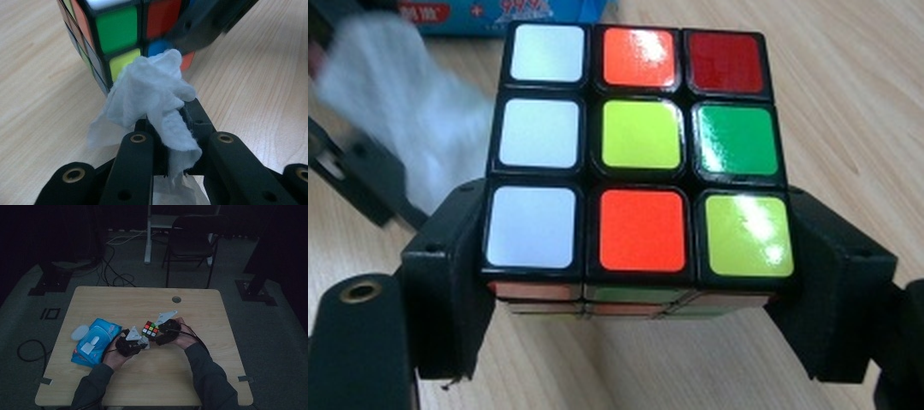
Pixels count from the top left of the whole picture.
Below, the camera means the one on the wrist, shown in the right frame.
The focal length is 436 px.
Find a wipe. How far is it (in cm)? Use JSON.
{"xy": [399, 110], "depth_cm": 11.0}
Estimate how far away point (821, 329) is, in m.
0.065
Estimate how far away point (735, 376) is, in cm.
17.9
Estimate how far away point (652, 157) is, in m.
0.073
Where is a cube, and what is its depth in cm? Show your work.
Position in the image: (638, 191)
Endpoints: (486, 168), (784, 178)
Apparent size = √((784 − 486)² + (178 − 168)²) = 298 px
Physical size ≈ 5.0 cm
Depth = focal length × physical size ÷ apparent size = 436 × 5.0 ÷ 298 = 7.3 cm
